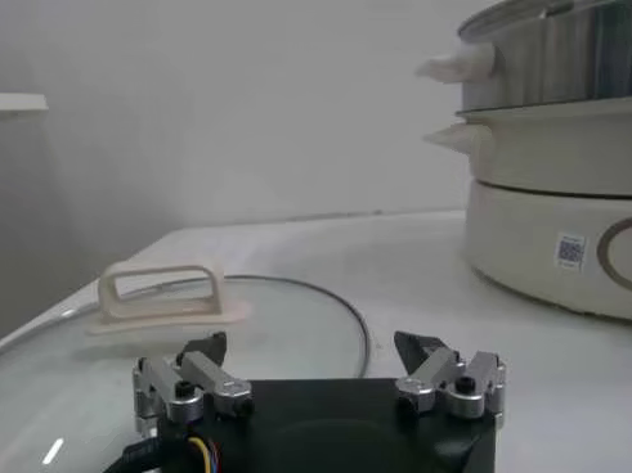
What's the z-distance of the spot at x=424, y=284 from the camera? 40.0 centimetres.
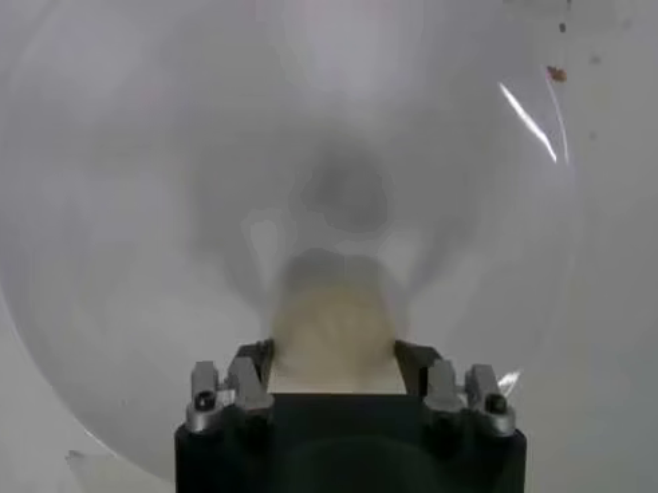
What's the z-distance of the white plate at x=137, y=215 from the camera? 23.1 centimetres.
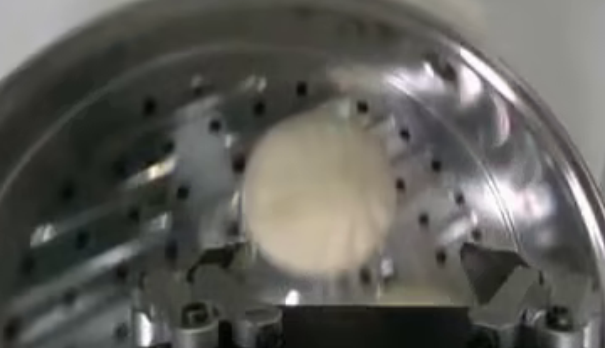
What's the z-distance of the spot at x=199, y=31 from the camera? 24.9 centimetres.
